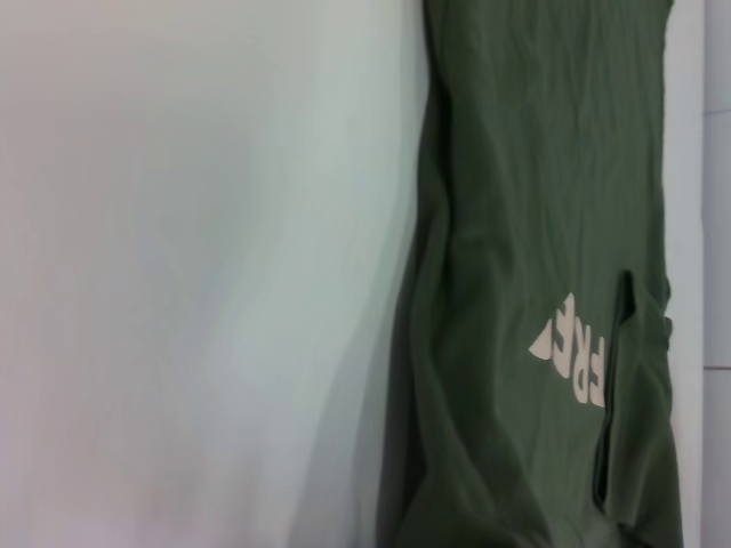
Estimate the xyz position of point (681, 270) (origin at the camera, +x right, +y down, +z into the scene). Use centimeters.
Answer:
(35.7, -0.9, 77.6)

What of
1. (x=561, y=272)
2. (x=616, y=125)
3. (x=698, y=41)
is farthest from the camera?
(x=698, y=41)

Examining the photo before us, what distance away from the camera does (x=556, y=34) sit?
39.3 centimetres

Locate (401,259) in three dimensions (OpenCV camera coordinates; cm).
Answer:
(1.5, -0.6, 23.7)

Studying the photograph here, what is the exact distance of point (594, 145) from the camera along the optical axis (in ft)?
1.50

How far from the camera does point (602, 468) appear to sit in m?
0.43

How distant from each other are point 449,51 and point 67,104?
6.25 inches

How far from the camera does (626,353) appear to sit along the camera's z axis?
0.49 m

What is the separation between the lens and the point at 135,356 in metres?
0.14

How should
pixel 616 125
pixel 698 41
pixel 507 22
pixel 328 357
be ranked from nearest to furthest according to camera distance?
pixel 328 357
pixel 507 22
pixel 616 125
pixel 698 41

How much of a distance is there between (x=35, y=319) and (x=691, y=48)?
97.9 cm

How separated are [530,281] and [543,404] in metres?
0.07

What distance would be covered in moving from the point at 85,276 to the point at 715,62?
1125mm

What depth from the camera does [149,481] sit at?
0.14 m

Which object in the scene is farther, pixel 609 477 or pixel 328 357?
pixel 609 477

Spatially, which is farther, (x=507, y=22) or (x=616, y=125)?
(x=616, y=125)

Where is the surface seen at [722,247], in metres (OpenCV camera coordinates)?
(0.497, -0.043, 0.959)

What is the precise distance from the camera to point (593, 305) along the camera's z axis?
0.44m

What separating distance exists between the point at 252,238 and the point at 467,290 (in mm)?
100

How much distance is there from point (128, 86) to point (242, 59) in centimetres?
3.8

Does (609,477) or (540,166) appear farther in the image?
(609,477)

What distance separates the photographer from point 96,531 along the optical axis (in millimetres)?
132

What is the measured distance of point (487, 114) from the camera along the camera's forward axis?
25.7cm
